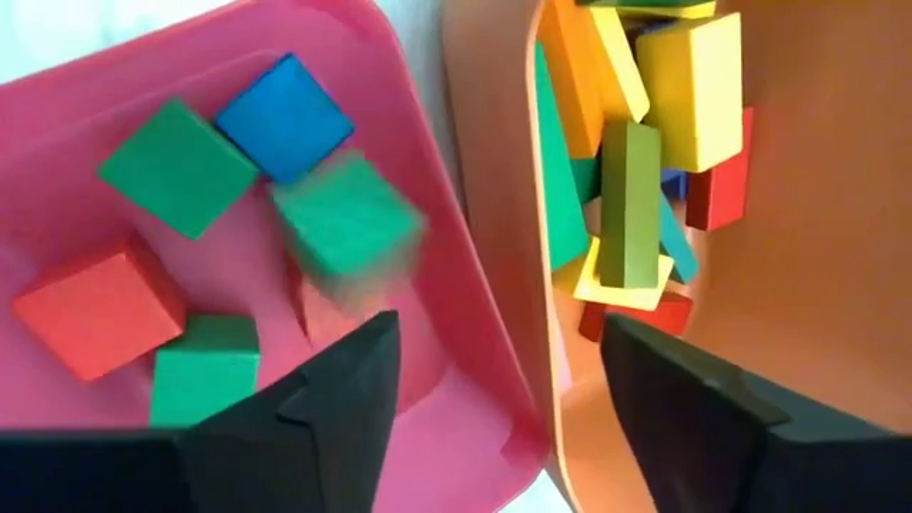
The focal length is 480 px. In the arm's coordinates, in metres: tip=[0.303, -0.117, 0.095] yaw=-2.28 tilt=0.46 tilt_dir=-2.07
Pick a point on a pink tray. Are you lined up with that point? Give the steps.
Pink tray: at (426, 271)
Spot straight below the gripper: (401, 265)
Error right in the image ≈ 0.016 m
Error up in the image ≈ -0.010 m
Image right, in the arm's axes = (cos(yaw), sin(yaw)) = (cos(-2.28), sin(-2.28)) = (-0.651, -0.759)
Image up, in the arm's axes = (-sin(yaw), cos(yaw)) = (0.759, -0.651)
Move = error right * image right + error up * image up = 0.016 * (-0.651, -0.759) + (-0.010) * (0.759, -0.651) = (-0.018, -0.006) m
Target = tip + move = (0.303, -0.117) + (-0.018, -0.006) = (0.285, -0.123) m
Length of the move = sqrt((-0.018)^2 + (-0.006)^2) = 0.019 m
Lined up (within 0.02 m)? 0.019 < 0.02, so yes
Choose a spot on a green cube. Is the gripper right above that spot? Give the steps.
Green cube: at (349, 221)
Spot straight below the gripper: (401, 265)
Error right in the image ≈ -0.023 m
Error up in the image ≈ 0.020 m
Image right, in the arm's axes = (cos(yaw), sin(yaw)) = (cos(-2.28), sin(-2.28)) = (-0.651, -0.759)
Image up, in the arm's axes = (-sin(yaw), cos(yaw)) = (0.759, -0.651)
Move = error right * image right + error up * image up = -0.023 * (-0.651, -0.759) + 0.020 * (0.759, -0.651) = (0.030, 0.004) m
Target = tip + move = (0.303, -0.117) + (0.030, 0.004) = (0.333, -0.113) m
Length of the move = sqrt(0.030^2 + 0.004^2) = 0.030 m
Lined up (within 0.02 m)? 0.030 >= 0.02, so no
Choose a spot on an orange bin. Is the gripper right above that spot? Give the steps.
Orange bin: at (798, 285)
Spot straight below the gripper: (401, 265)
Error right in the image ≈ 0.213 m
Error up in the image ≈ -0.032 m
Image right, in the arm's axes = (cos(yaw), sin(yaw)) = (cos(-2.28), sin(-2.28)) = (-0.651, -0.759)
Image up, in the arm's axes = (-sin(yaw), cos(yaw)) = (0.759, -0.651)
Move = error right * image right + error up * image up = 0.213 * (-0.651, -0.759) + (-0.032) * (0.759, -0.651) = (-0.163, -0.141) m
Target = tip + move = (0.303, -0.117) + (-0.163, -0.141) = (0.140, -0.258) m
Length of the move = sqrt((-0.163)^2 + (-0.141)^2) = 0.216 m
Lined up (within 0.02 m)? 0.216 >= 0.02, so no
